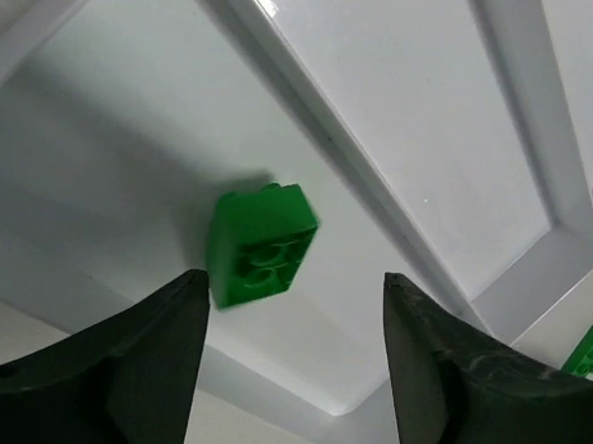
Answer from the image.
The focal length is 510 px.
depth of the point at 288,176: 19.7cm
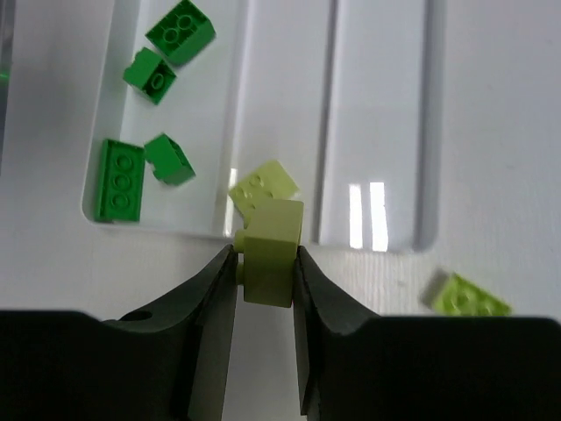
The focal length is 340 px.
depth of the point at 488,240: 26.4cm
